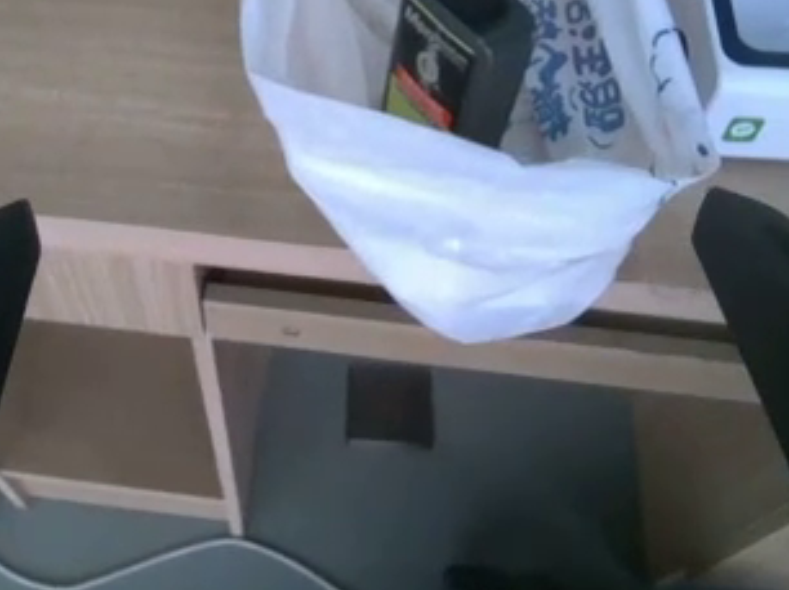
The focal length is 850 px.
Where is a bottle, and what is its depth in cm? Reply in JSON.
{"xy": [465, 37], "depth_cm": 37.7}
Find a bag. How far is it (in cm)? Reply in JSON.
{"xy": [493, 233], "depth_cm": 35.7}
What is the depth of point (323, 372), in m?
1.16
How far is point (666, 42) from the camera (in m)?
0.38
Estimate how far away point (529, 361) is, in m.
0.53
